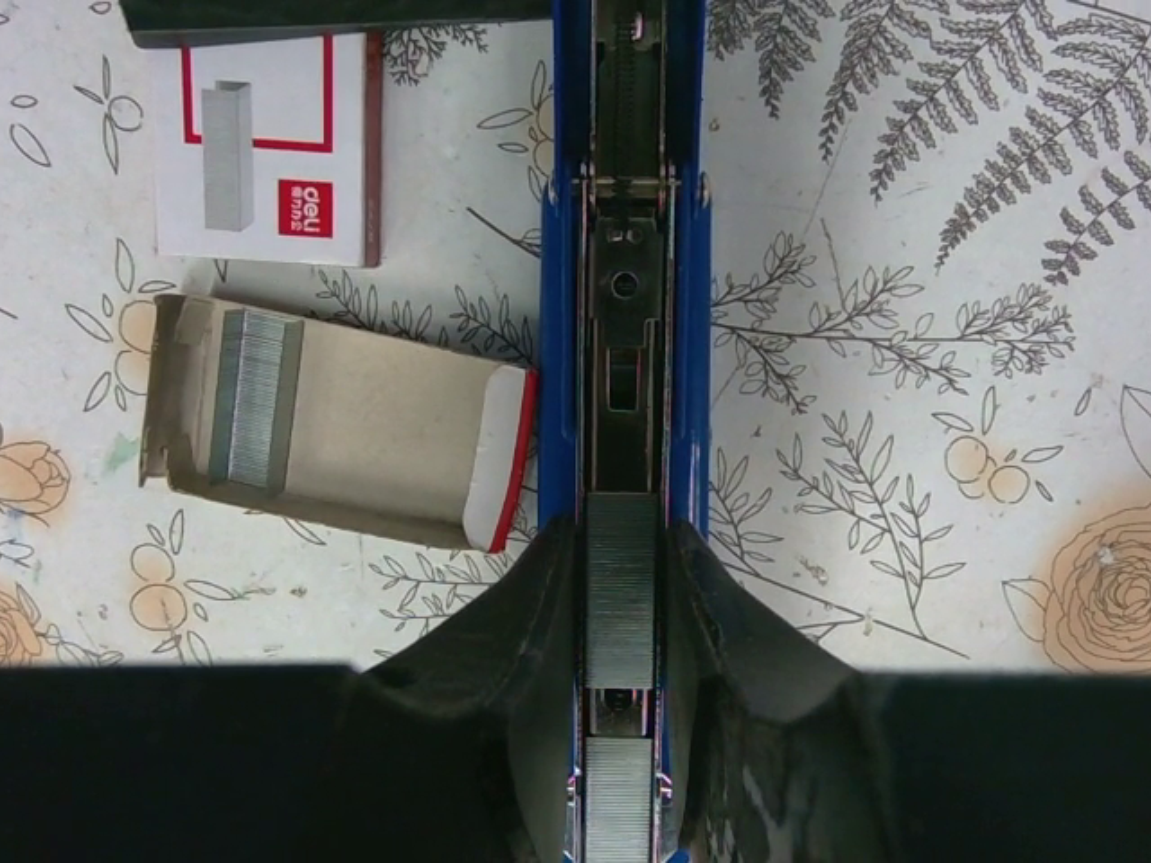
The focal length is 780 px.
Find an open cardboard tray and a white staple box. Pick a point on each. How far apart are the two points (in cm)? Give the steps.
Open cardboard tray: at (378, 432), depth ≈ 15.8 cm
White staple box: at (267, 155), depth ≈ 14.1 cm
Gap across the image ≈ 5.2 cm
Depth gap = 15.8 − 14.1 = 1.7 cm
Straight-line distance = √(gap across the image² + depth gap²) = √(5.2² + 1.7²) = 5.5 cm
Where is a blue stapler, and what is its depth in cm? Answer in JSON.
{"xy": [624, 288], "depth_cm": 12.4}
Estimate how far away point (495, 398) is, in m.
0.155
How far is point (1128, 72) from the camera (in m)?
0.145
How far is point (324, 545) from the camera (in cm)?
16.6
